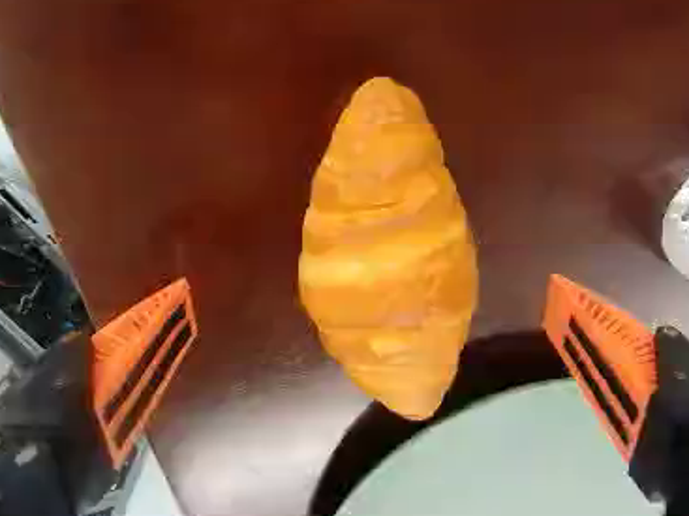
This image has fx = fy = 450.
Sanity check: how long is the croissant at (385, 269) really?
approximately 12.0 cm

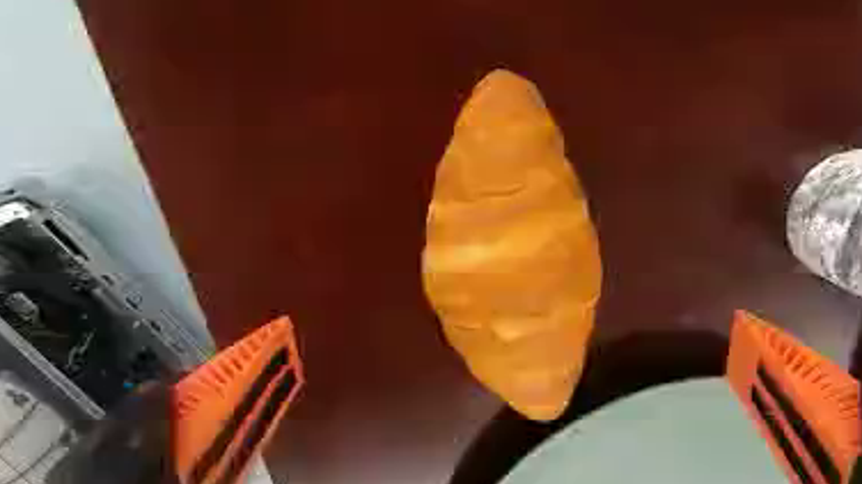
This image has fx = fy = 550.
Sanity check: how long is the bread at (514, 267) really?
approximately 13.0 cm

